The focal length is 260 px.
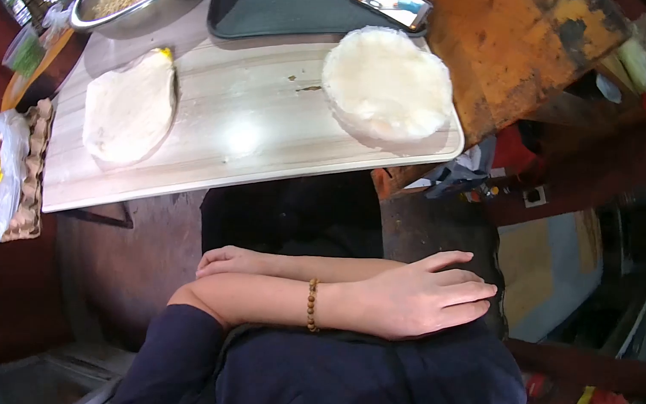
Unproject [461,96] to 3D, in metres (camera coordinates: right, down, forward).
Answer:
(0.256, -0.191, 0.407)

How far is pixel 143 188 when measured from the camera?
34.0 centimetres

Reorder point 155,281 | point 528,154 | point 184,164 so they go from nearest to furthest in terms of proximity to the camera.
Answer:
point 184,164 → point 528,154 → point 155,281

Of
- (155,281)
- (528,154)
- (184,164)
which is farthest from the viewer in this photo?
(155,281)

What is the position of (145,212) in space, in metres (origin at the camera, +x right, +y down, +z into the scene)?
(-0.800, 0.060, 0.985)

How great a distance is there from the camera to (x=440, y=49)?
0.43 m

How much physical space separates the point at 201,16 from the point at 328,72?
294mm

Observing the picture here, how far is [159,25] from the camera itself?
369 mm

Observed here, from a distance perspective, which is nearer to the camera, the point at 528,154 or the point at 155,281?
the point at 528,154

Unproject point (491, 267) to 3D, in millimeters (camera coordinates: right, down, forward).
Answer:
(882, 356, 1147)

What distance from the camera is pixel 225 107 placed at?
1.213 feet

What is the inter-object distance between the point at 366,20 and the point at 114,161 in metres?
0.52

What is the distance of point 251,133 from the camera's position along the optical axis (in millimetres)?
368

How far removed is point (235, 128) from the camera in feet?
1.20

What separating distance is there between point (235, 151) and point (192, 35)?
0.900 feet

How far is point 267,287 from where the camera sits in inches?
10.93

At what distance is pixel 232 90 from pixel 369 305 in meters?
0.37

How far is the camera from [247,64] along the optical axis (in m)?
0.39

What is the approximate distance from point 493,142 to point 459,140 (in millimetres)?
398

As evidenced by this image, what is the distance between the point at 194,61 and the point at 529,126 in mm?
925

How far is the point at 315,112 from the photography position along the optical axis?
385mm

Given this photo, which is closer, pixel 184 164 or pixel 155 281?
pixel 184 164
